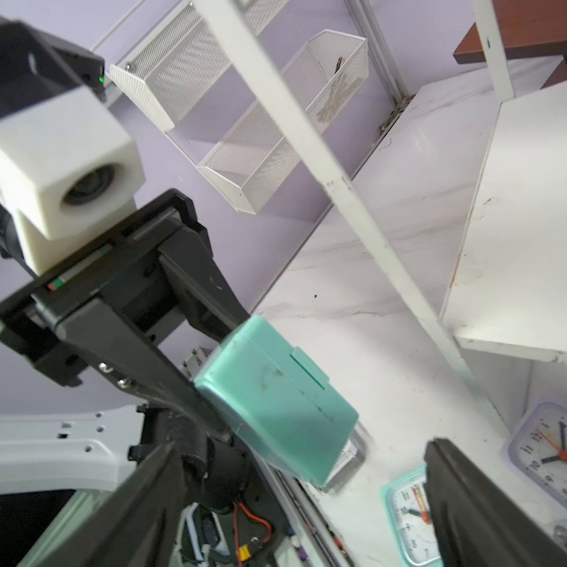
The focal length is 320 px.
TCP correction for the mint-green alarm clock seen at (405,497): Right 0.087m, then down 0.187m
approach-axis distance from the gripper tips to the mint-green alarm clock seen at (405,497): 0.101m
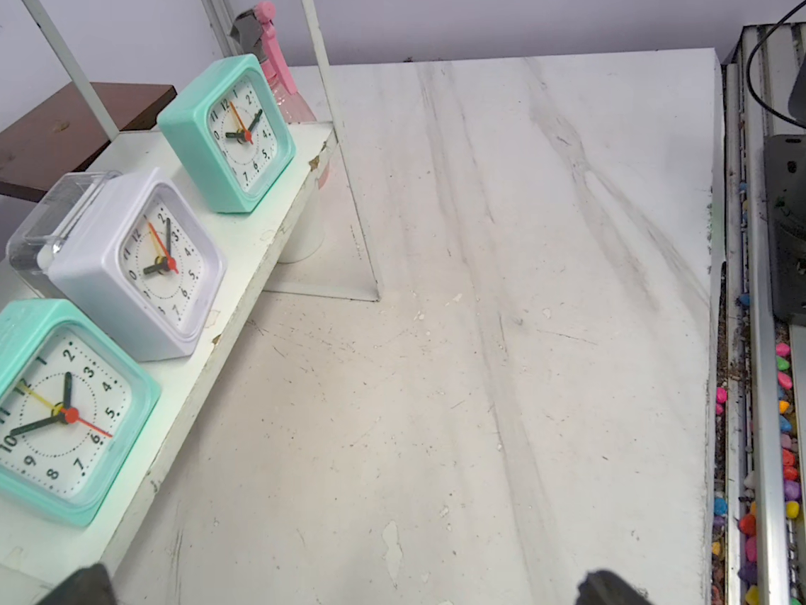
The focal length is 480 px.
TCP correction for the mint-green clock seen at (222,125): Left 0.069m, then up 0.063m
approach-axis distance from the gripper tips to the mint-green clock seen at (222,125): 0.213m
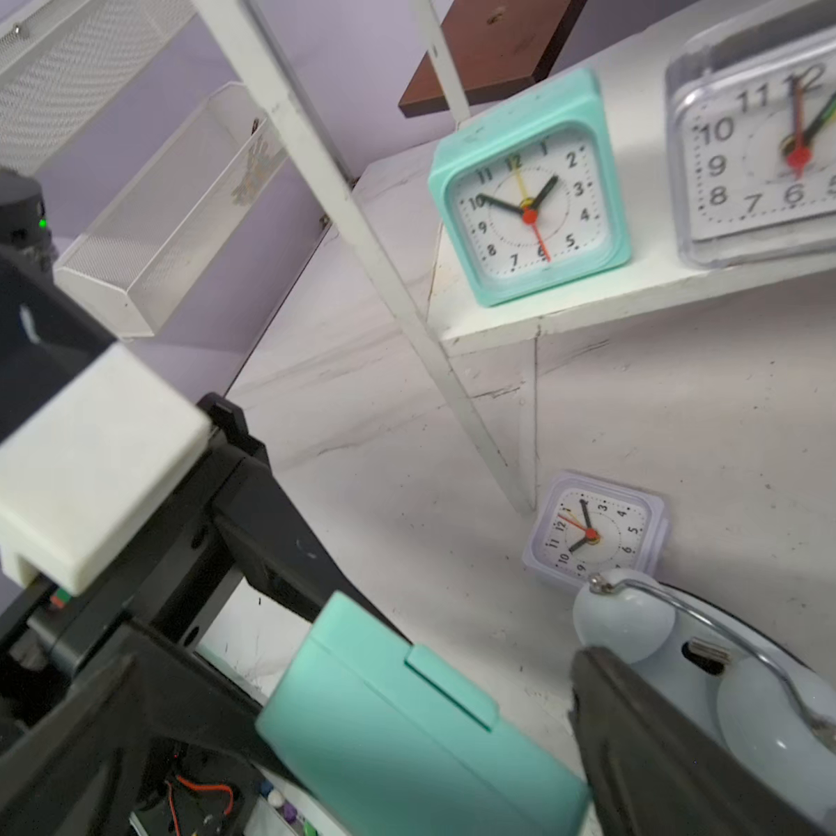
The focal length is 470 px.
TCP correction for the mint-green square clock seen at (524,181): Right 0.058m, then up 0.081m
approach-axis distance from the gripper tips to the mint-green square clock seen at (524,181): 0.120m
